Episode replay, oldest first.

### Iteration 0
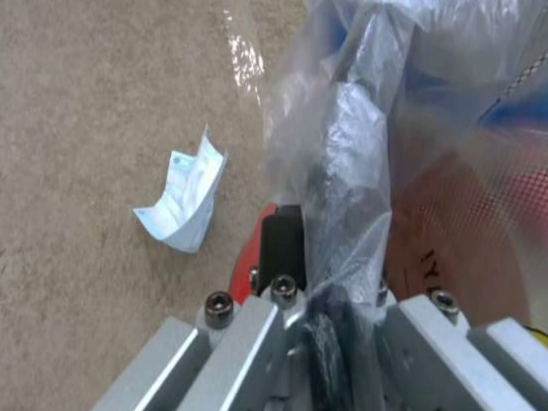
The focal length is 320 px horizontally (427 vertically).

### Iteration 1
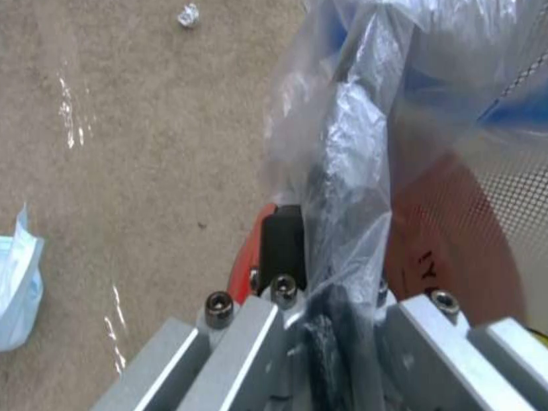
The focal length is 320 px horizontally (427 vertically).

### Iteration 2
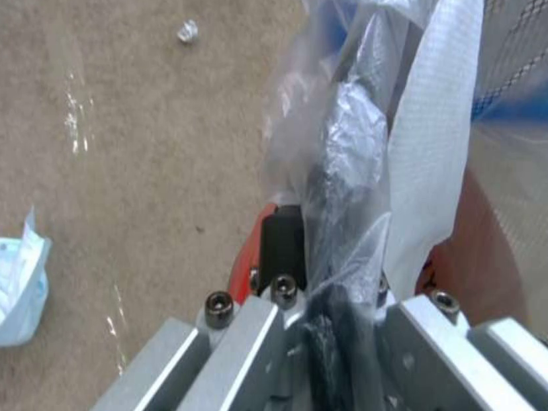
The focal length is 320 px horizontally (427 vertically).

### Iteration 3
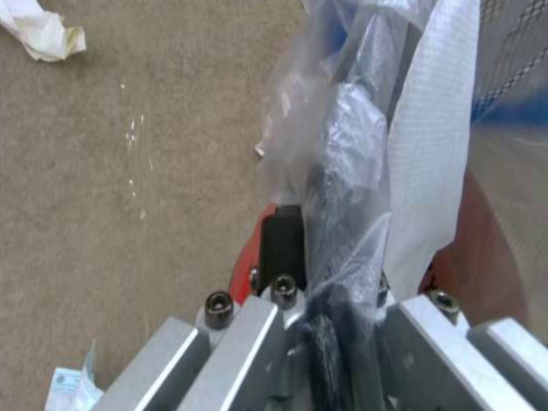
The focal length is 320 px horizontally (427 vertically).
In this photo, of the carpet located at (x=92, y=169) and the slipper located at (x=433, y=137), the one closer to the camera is the slipper.
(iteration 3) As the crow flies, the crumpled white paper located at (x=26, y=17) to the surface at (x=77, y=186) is 9 inches.
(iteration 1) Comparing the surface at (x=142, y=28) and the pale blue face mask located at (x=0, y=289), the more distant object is the surface at (x=142, y=28).
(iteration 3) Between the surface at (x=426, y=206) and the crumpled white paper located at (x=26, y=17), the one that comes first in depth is the surface at (x=426, y=206).
